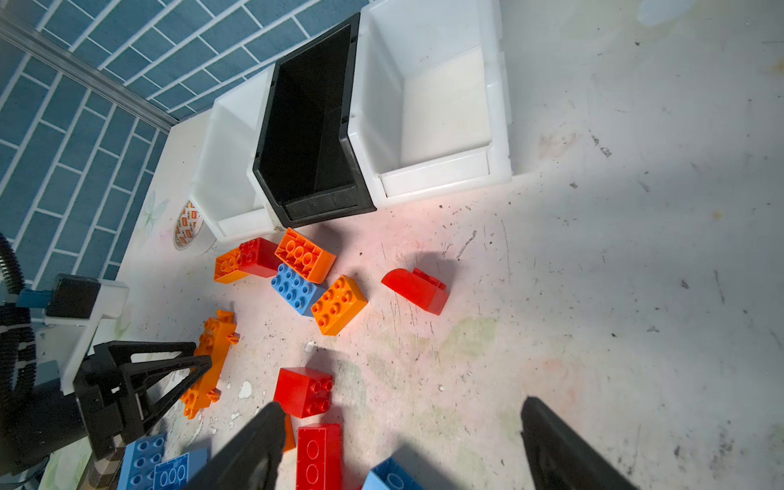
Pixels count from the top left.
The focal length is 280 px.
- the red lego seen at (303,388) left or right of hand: left
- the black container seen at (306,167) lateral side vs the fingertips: left
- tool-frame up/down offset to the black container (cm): up: 2.5
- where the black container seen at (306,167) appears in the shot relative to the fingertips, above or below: above
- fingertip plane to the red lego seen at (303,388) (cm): 10.4
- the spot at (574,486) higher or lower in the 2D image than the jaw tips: lower
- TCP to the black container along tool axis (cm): 28.6
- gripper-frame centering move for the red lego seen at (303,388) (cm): left: 8.3 / down: 12.0
